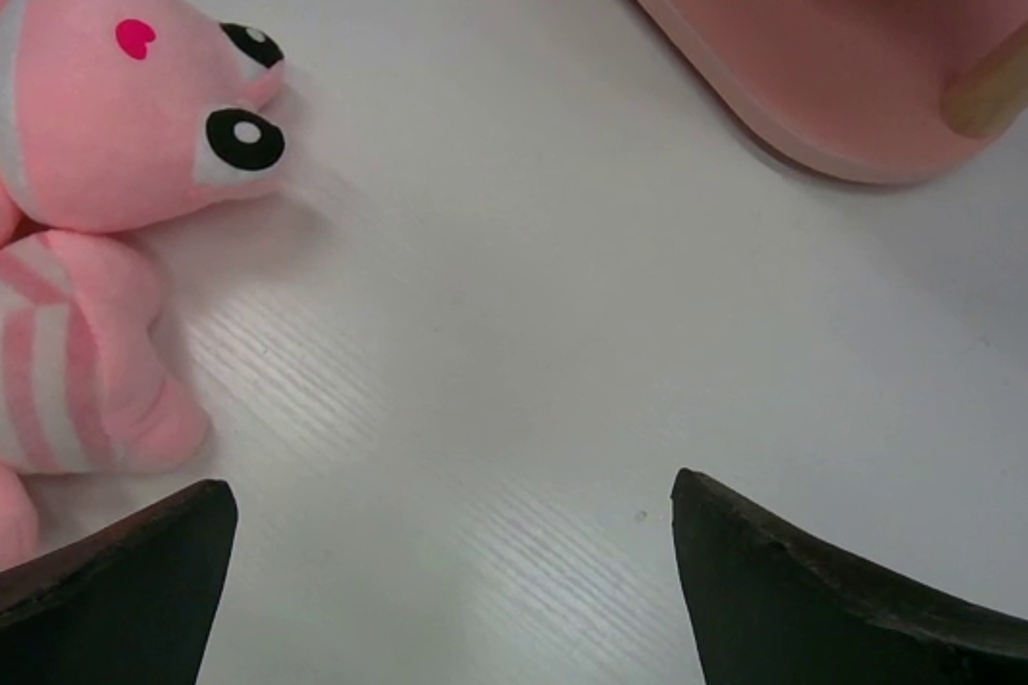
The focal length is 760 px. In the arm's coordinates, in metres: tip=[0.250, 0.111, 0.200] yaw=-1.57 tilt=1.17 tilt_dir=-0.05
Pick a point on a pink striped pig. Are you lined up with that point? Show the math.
Pink striped pig: at (91, 104)
Spot straight below the gripper: (422, 563)
Offset right in the picture ≈ -0.119 m
Offset up in the picture ≈ 0.148 m
Picture right, in the arm's axes = (cos(yaw), sin(yaw)) = (cos(-1.57), sin(-1.57)) = (0.001, -1.000)
Picture up, in the arm's axes = (-sin(yaw), cos(yaw)) = (1.000, 0.001)
Move = offset right × picture right + offset up × picture up = -0.119 × (0.001, -1.000) + 0.148 × (1.000, 0.001) = (0.148, 0.119) m
Target = tip + move = (0.250, 0.111) + (0.148, 0.119) = (0.398, 0.230) m
Length of the move = √(0.148² + 0.119²) = 0.190 m
Lined up (within 0.02 m)? 0.190 ≥ 0.02, so no
